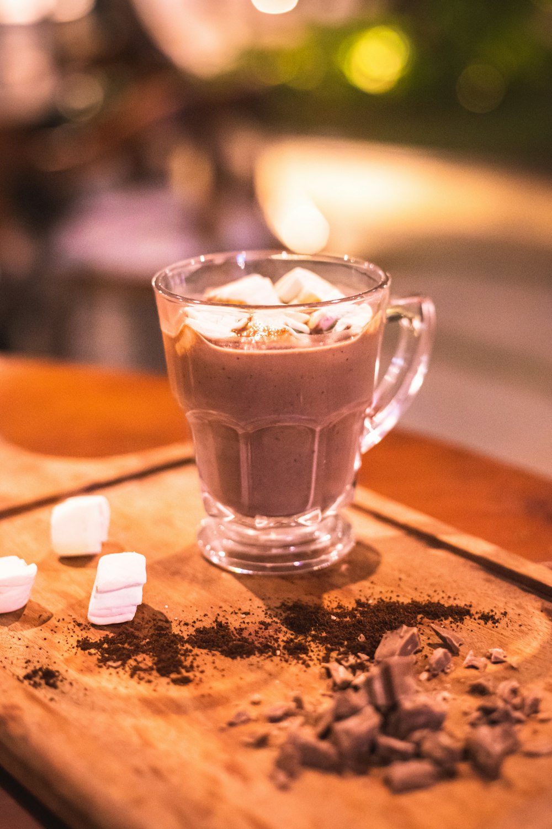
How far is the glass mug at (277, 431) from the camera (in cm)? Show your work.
Edge pixels: (293, 255), (293, 573)
Physical size ~ 11.2 cm
Size in pixels = 573 - 255 = 318 px
Focal length ~ 1420 px
Distance from the camera = focal length * physical size / size in pixels = 1420 * 11.2 / 318 = 50.0 cm
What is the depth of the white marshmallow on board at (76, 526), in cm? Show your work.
Edge pixels: (80, 495), (80, 556)
Physical size ~ 2.1 cm
Size in pixels = 556 - 495 = 61 px
Distance from the camera = focal length * physical size / size in pixels = 1420 * 2.1 / 61 = 48.9 cm
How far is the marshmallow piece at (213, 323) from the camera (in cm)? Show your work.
Edge pixels: (185, 321), (245, 326)
Physical size ~ 2.0 cm
Size in pixels = sqrt((245 - 185)**2 + (326 - 321)**2) = 60 px
Distance from the camera = focal length * physical size / size in pixels = 1420 * 2.0 / 60 = 47.3 cm
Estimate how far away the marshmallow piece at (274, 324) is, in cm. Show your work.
Edge pixels: (246, 328), (308, 326)
Physical size ~ 2.1 cm
Size in pixels = sqrt((308 - 246)**2 + (328 - 326)**2) = 62 px
Distance from the camera = focal length * physical size / size in pixels = 1420 * 2.1 / 62 = 48.1 cm
